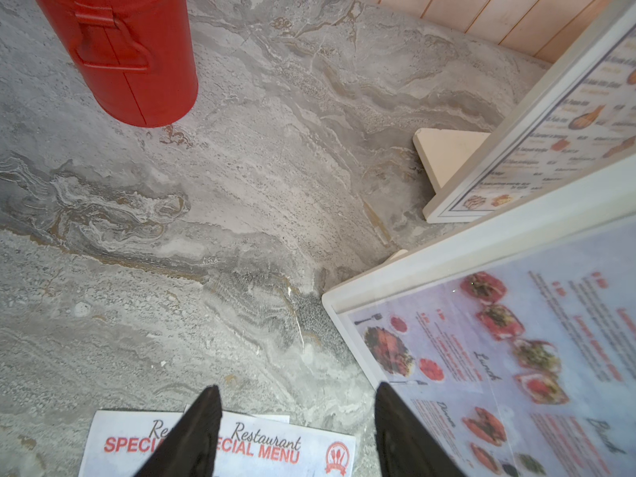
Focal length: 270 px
Before approaching the menu sheet near (604, 131), the arm must first move 24 cm to the right and 7 cm up.
The separation between the fingertips and the Dim Sum Inn menu near (530, 355) measures 11 cm.
For the fingertips to be even with the menu sheet near (604, 131), the arm must advance 16 cm.
